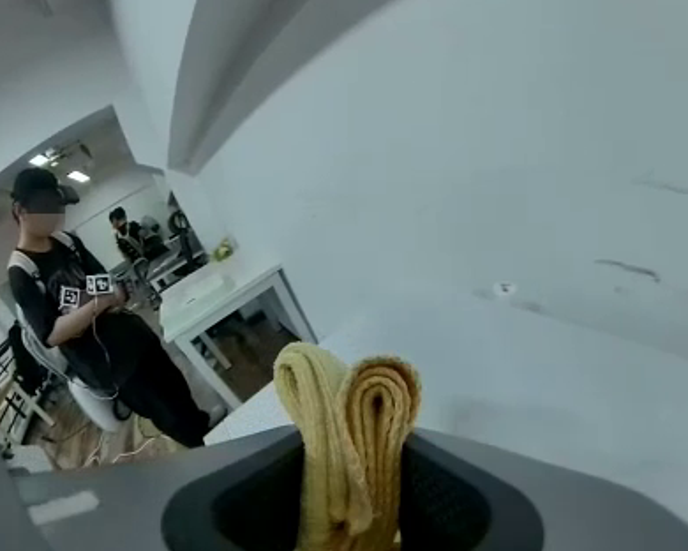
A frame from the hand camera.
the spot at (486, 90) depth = 25.6 centimeters
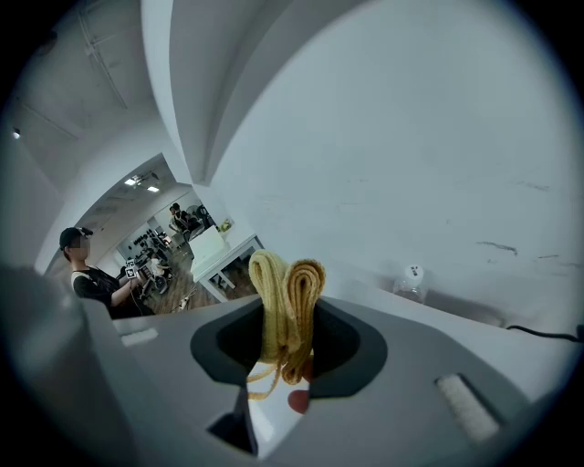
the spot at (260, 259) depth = 9.6 centimeters
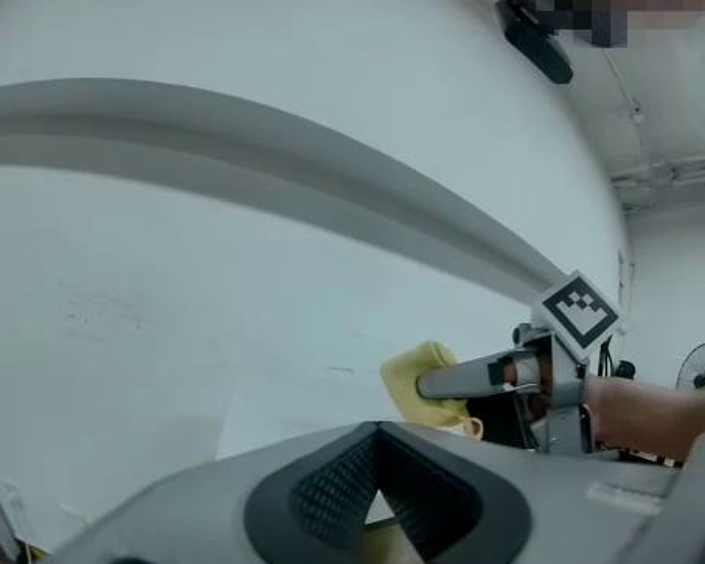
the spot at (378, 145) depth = 50.1 centimeters
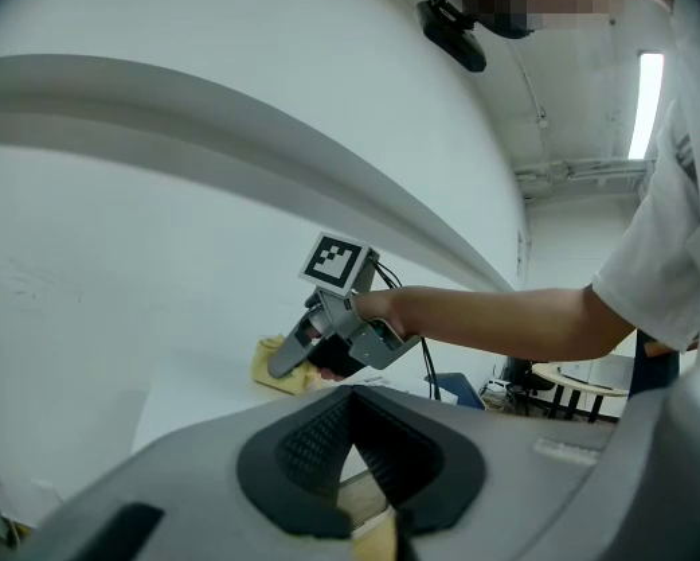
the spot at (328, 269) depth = 21.7 centimeters
